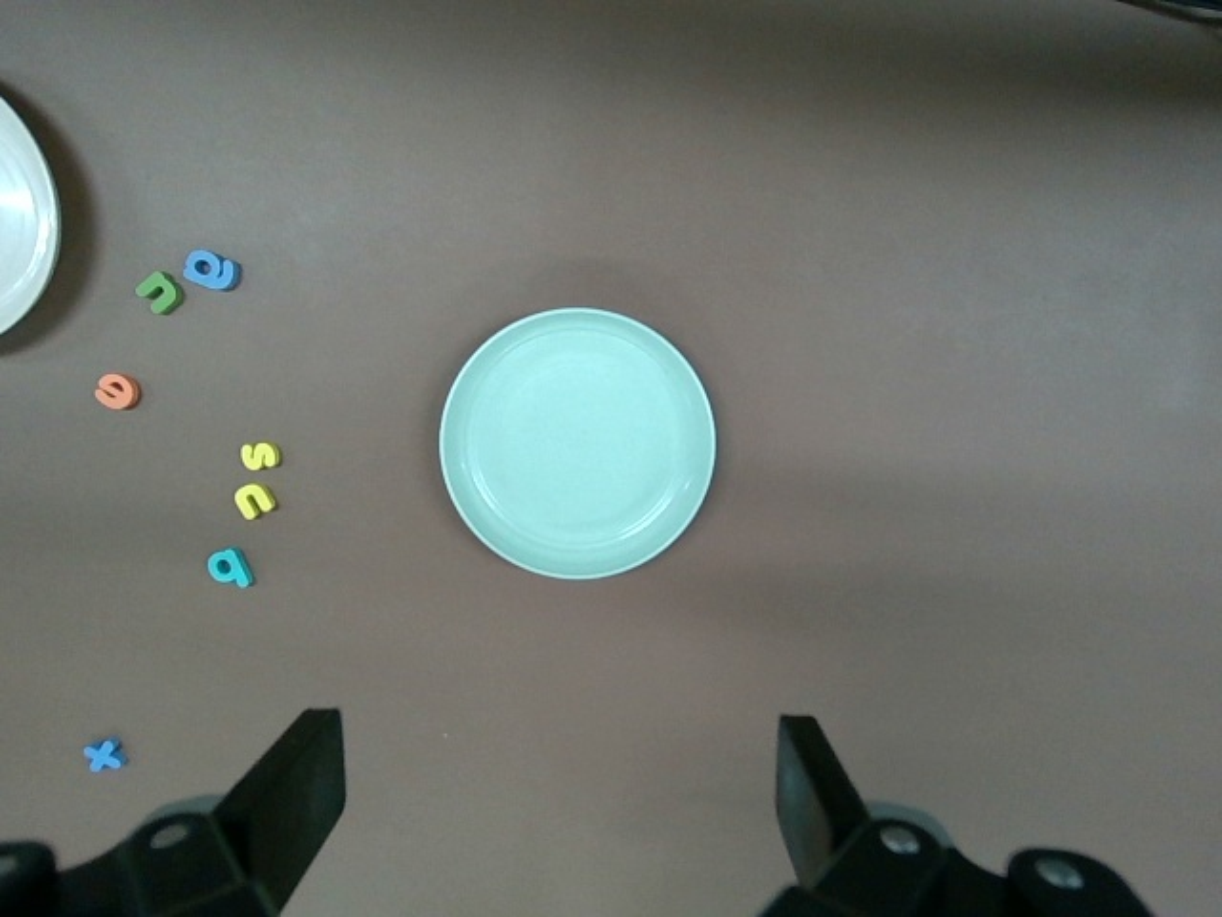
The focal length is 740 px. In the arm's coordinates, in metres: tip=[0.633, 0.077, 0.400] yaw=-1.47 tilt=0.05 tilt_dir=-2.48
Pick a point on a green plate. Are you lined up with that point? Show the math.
Green plate: pixel (577, 446)
Going straight down, the gripper lands at: (583, 459)
Gap right in the picture ≈ -0.004 m
Gap up in the picture ≈ 0.010 m
Picture right, in the arm's axes = (cos(yaw), sin(yaw)) = (cos(-1.47), sin(-1.47)) = (0.101, -0.995)
Picture up, in the arm's axes = (-sin(yaw), cos(yaw)) = (0.995, 0.101)
Move = gap right × picture right + gap up × picture up = -0.004 × (0.101, -0.995) + 0.010 × (0.995, 0.101) = (0.010, 0.005) m
Target = tip + move = (0.633, 0.077) + (0.010, 0.005) = (0.643, 0.082) m
Distance to move = √(0.010² + 0.005²) = 0.011 m
Lined up (within 0.02 m)? 0.011 < 0.02, so yes
